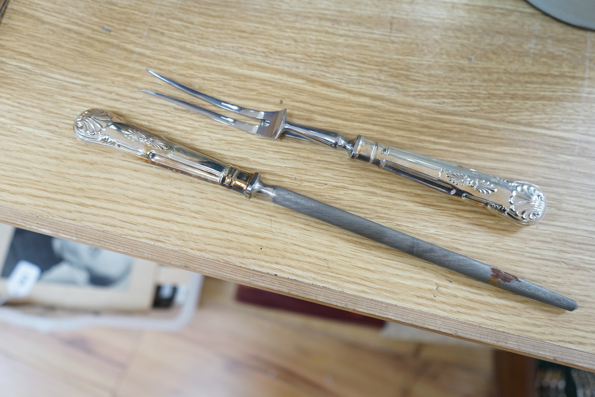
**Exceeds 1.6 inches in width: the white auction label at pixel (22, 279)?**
No

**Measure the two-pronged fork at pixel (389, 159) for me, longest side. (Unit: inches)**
10.5

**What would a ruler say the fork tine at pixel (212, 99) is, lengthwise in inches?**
3.3

